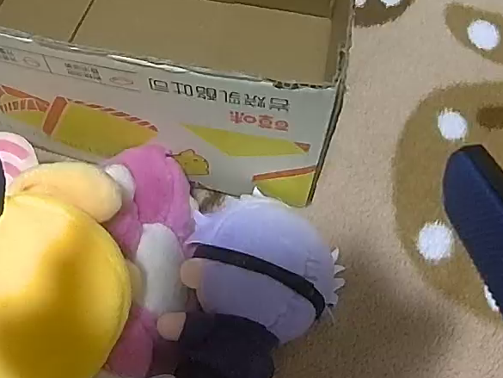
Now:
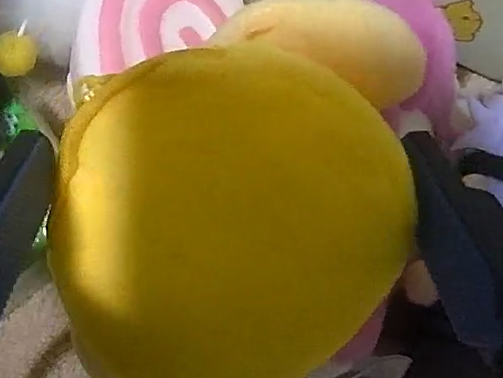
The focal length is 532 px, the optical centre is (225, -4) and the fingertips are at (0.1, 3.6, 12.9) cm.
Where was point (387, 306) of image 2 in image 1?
[149, 341]
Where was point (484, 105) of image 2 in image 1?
[205, 215]
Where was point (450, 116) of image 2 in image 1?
[185, 225]
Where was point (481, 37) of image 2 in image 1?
[213, 171]
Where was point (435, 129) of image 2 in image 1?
[175, 232]
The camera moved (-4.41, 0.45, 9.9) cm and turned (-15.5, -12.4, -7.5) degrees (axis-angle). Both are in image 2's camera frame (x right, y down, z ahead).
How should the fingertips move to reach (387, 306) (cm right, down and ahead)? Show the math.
Same point in image 1: (149, 341)
Lens distortion: too large to triangulate
Depth: about 11.6 cm
Right of the camera: about 4.2 cm
Down from the camera: about 8.0 cm
Offset = (right, down, depth) - fingertips = (4.2, 8.0, 11.6) - (0.1, 3.6, 12.9) = (4.1, 4.4, -1.3) cm
Would the fingertips close on that exact spot? no
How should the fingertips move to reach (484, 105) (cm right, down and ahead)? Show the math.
Same point in image 1: (205, 215)
Lens distortion: too large to triangulate
Depth: about 14.3 cm
Right of the camera: about 7.7 cm
Down from the camera: about 3.2 cm
Offset = (right, down, depth) - fingertips = (7.7, 3.2, 14.3) - (0.1, 3.6, 12.9) = (7.6, -0.4, 1.4) cm
Would the fingertips close on that exact spot? no
